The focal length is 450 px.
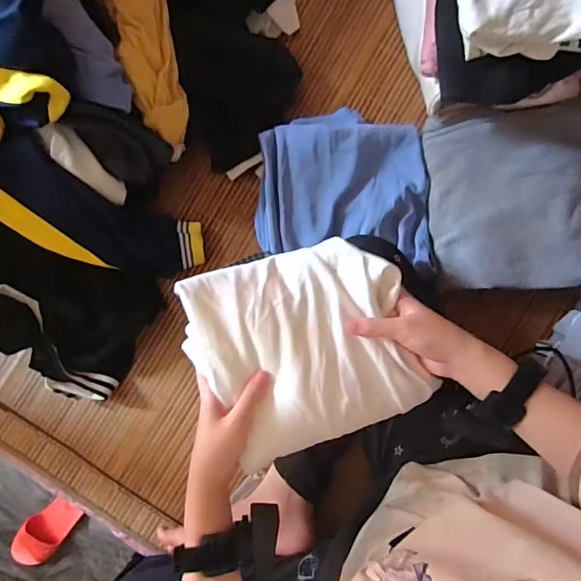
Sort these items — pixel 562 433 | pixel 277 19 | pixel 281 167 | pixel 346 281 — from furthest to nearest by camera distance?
pixel 277 19
pixel 281 167
pixel 346 281
pixel 562 433

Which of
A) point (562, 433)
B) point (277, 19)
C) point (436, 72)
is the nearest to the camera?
point (562, 433)

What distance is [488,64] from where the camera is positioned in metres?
0.551

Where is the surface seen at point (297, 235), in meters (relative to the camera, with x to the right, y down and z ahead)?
(0.011, -0.073, 0.646)

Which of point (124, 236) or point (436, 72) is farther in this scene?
point (124, 236)

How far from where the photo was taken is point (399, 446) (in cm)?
52.9

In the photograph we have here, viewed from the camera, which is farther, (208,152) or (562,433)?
(208,152)

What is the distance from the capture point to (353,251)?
0.465 meters

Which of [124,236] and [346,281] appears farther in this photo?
[124,236]

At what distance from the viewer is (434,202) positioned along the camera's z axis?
63.9 cm

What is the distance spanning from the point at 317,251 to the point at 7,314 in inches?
18.13

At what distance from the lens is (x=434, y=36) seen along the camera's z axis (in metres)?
0.592

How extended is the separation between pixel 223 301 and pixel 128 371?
1.062ft

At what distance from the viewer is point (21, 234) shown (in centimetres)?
64.1

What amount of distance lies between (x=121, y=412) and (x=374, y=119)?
1.925 ft

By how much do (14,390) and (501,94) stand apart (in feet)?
2.637

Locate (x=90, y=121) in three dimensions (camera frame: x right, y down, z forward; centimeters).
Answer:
(-26.5, -21.9, 63.9)

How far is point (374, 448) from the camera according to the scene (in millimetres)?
562

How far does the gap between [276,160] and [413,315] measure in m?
0.338

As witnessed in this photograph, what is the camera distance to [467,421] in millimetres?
435

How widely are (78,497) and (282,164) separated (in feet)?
1.897

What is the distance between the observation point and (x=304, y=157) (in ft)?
2.146

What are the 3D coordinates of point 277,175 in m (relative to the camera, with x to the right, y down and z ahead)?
(-0.016, -0.157, 0.657)
